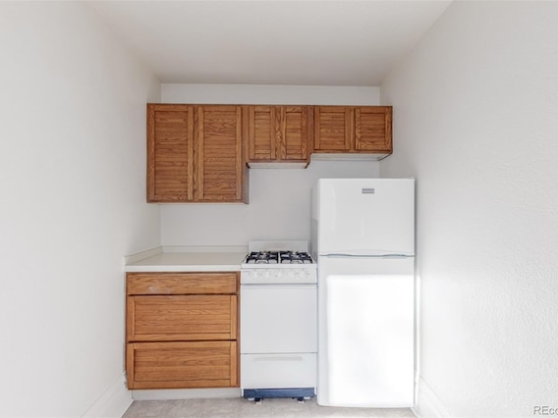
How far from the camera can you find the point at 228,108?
2687 mm

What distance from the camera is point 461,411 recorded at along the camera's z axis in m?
1.70

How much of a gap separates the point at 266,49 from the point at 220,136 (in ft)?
2.44

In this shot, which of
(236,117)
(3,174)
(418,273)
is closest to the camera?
(3,174)

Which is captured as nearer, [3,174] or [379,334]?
[3,174]

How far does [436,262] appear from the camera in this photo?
6.51 ft

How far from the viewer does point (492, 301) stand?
1.45 metres

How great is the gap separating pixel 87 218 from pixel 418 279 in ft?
6.74

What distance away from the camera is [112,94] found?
2.12 meters

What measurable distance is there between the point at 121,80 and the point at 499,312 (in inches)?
98.5

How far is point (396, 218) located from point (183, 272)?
150cm

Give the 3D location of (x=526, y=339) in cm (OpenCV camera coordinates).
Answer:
(93, 50, 126)

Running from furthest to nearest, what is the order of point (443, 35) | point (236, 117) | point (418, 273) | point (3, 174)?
point (236, 117)
point (418, 273)
point (443, 35)
point (3, 174)

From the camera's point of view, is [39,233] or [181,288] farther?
[181,288]

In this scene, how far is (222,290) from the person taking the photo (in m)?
2.34

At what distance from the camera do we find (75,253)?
5.58ft

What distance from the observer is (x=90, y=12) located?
6.08ft

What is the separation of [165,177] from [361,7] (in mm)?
1821

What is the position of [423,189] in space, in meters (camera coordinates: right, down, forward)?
(0.94, -0.12, 2.17)

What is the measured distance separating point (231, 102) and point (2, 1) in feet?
6.29

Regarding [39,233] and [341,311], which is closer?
[39,233]

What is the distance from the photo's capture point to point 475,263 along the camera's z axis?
157cm

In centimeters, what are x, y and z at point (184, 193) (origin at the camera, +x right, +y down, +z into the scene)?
(-76, -12, 270)
